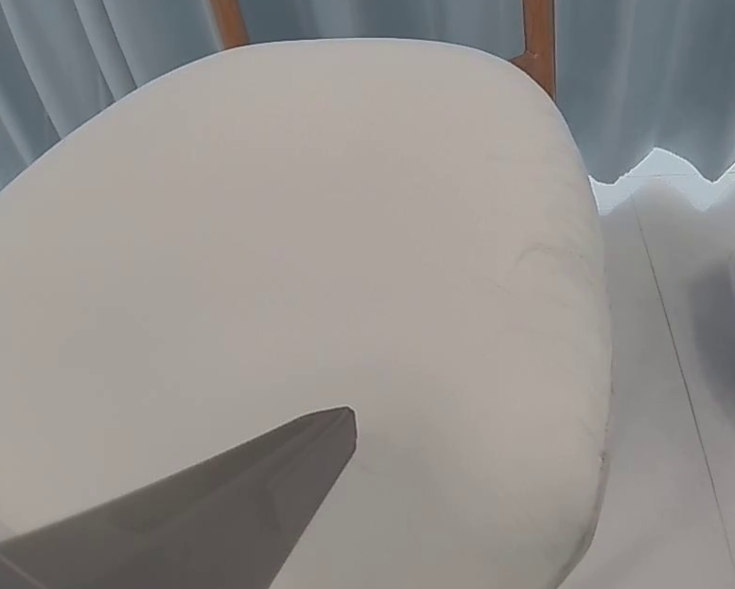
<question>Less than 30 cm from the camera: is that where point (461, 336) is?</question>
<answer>yep</answer>
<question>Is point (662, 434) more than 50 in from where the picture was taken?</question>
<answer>nope</answer>
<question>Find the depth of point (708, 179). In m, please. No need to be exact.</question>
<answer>0.68 m</answer>
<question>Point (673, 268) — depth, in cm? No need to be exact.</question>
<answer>64 cm</answer>
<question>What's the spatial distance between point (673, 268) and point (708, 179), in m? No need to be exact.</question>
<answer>0.20 m</answer>
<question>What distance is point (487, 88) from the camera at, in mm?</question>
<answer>296 mm</answer>
